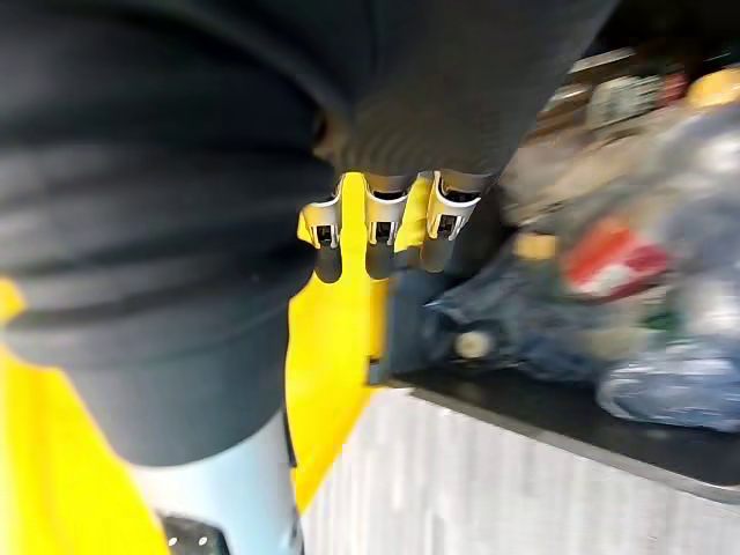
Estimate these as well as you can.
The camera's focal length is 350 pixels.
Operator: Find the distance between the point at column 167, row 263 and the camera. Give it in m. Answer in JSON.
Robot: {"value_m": 0.048}
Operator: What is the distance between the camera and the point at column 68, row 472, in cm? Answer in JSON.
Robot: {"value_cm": 15.0}
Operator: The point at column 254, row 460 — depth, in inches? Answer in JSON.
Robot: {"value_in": 2.7}
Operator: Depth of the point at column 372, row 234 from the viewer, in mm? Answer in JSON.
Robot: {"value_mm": 156}
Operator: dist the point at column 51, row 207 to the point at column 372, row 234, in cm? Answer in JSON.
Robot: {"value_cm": 12.3}
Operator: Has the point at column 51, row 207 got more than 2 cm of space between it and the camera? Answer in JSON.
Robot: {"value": true}
